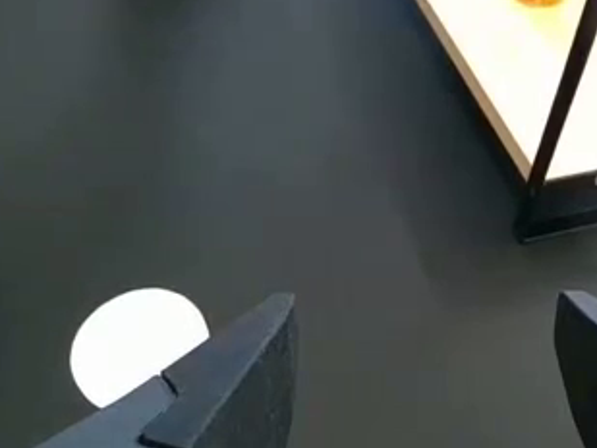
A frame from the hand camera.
Comparing how far the surface at (478, 82) and the surface at (389, 391) are from the camera, the nearer is the surface at (389, 391).
The distance between the lens and the surface at (576, 377) is 9.3 cm.
The image puts the surface at (33, 136) at a depth of 39.0 cm.
The distance from the camera to the surface at (462, 410) is 26.3 cm.
The range from the camera to the surface at (400, 248) is 32.1 cm.
In the real scene, the surface at (389, 391) and the surface at (576, 377) are separated by 18.5 cm, point to point.
The surface at (33, 136) and the surface at (478, 82) sit about 26.0 cm from each other.
